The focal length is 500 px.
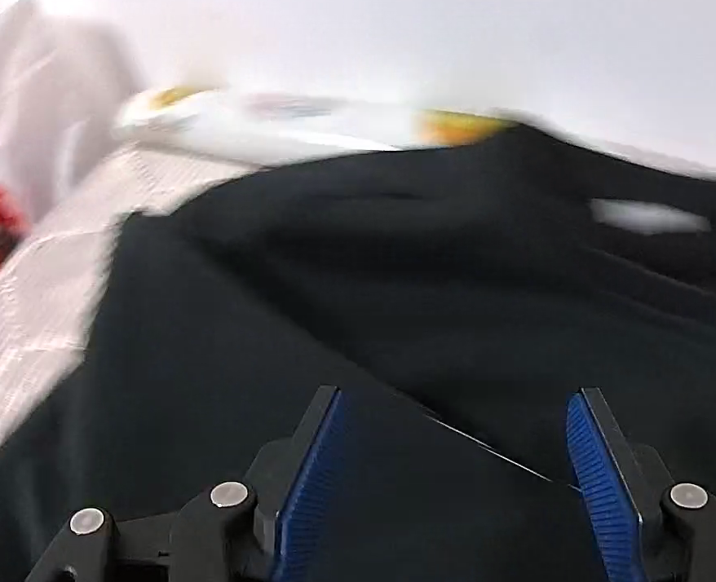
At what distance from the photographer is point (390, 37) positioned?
28.9cm

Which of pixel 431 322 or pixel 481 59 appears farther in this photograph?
pixel 481 59

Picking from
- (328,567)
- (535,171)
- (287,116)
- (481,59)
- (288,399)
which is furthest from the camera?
(287,116)

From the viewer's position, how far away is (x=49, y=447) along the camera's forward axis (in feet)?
0.667

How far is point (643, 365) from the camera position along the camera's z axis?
191mm

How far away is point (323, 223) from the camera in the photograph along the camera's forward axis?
0.248m

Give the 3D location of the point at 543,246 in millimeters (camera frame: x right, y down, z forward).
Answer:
(84, -20, 221)

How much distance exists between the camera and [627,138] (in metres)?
0.259

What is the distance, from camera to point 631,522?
65 mm

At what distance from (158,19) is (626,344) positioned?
0.409m

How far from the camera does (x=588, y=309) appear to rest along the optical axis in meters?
0.208

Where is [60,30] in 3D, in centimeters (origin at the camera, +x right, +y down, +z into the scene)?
(-29.2, -23.2, 37.1)

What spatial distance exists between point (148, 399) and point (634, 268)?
0.219 m

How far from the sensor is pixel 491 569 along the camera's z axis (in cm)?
14.7

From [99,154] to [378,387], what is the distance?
395 mm

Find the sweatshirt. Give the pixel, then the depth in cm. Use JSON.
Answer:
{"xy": [532, 300], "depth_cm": 21.4}

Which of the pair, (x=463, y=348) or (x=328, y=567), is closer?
(x=328, y=567)

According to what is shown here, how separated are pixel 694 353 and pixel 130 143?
16.80 inches
